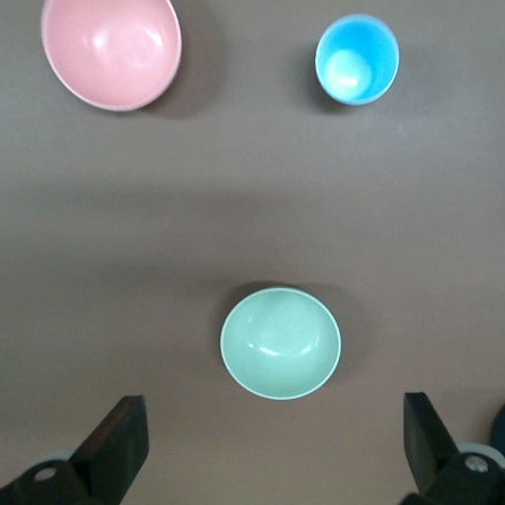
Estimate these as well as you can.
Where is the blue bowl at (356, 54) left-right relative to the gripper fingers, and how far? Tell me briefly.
From here, 6.8 cm right.
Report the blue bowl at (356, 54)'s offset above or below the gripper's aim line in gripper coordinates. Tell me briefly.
Move 22.0 cm up.
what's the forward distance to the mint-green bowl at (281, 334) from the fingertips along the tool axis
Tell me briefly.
Looks like 36.4 cm.
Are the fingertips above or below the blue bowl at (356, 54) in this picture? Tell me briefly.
The fingertips appear below the blue bowl at (356, 54) in the picture.
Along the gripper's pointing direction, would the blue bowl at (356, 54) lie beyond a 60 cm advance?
Nope.
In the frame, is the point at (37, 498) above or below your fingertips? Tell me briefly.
In the frame, the point at (37, 498) is below the fingertips.
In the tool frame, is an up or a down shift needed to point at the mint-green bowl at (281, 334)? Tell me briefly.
Move down.
